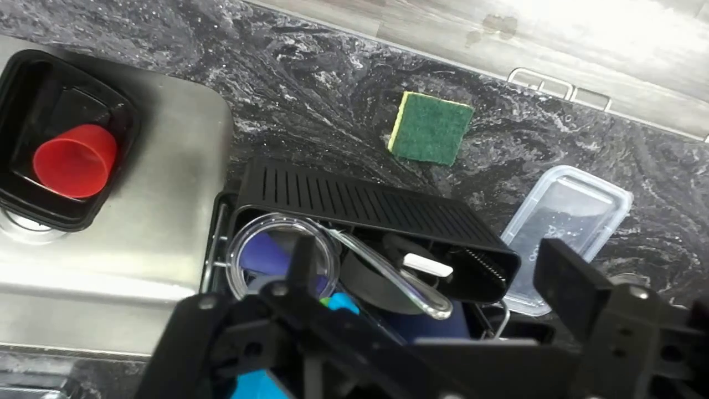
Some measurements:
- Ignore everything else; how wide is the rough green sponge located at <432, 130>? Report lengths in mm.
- I'd estimate 81 millimetres.
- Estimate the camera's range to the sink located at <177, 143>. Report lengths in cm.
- Estimated at 58 centimetres.
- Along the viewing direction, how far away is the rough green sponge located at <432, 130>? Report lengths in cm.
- Estimated at 45 centimetres.
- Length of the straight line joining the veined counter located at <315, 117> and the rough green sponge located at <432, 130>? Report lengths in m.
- Roughly 0.13 metres in a straight line.
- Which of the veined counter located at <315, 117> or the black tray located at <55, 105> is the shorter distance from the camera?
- The veined counter, it seems.
